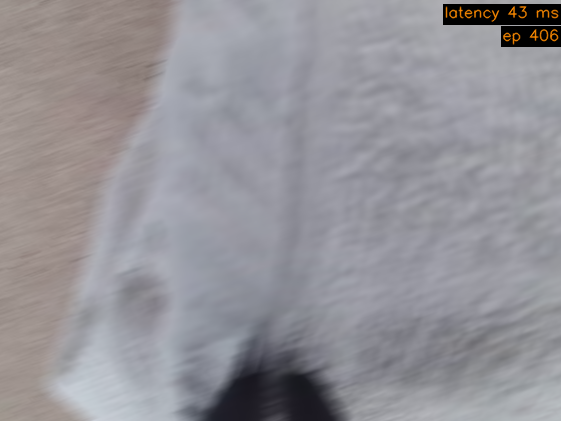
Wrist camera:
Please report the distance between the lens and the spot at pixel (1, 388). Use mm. About 154 mm.
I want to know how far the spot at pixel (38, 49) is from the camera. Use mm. About 130 mm.
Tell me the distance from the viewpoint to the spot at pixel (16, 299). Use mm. About 147 mm.
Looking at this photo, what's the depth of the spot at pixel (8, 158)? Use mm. About 138 mm.
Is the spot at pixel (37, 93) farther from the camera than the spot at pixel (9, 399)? No.
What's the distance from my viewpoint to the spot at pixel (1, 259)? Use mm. About 145 mm.
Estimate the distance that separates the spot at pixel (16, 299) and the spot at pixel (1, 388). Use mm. About 26 mm.
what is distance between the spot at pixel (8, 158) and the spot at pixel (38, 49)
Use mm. About 25 mm.
